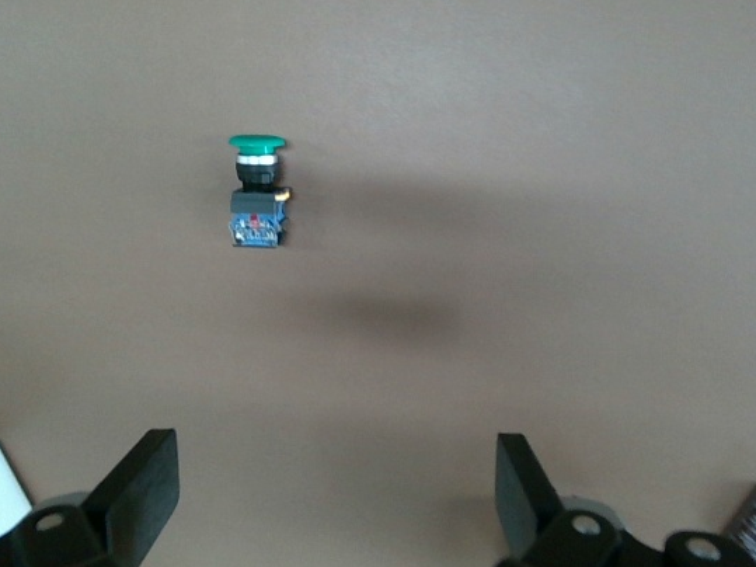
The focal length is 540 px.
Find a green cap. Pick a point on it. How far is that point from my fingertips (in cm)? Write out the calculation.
Where the fingertips would meet: at (342, 446), depth ≈ 16.4 cm
Green cap: at (251, 145), depth ≈ 37.1 cm
Forward = object depth - fingertip depth = 37.1 - 16.4 = 20.7 cm
Right of the fingertips ≈ -7.6 cm
Down from the fingertips ≈ -13.1 cm
Distance = sqrt(forward^2 + right^2 + down^2) = sqrt(20.7^2 + (-7.6)^2 + (-13.1)^2) = 25.6 cm
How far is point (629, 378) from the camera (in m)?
0.42
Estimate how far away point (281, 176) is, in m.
0.41
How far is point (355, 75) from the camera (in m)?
0.39
